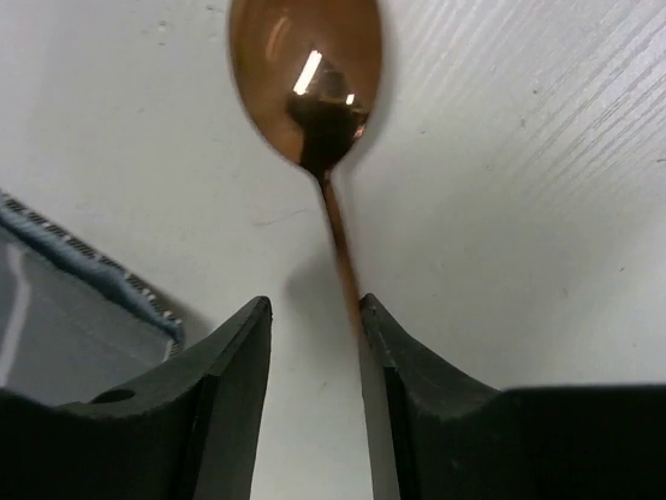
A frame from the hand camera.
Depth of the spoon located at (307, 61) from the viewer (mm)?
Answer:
The spoon located at (307, 61) sits about 119 millimetres away.
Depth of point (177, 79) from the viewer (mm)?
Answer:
Point (177, 79) sits about 138 millimetres away.
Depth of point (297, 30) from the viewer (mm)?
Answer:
Point (297, 30) sits about 117 millimetres away.
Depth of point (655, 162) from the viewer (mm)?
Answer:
Point (655, 162) sits about 128 millimetres away.
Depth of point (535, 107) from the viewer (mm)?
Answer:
Point (535, 107) sits about 126 millimetres away.
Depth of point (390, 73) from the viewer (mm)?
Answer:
Point (390, 73) sits about 128 millimetres away.
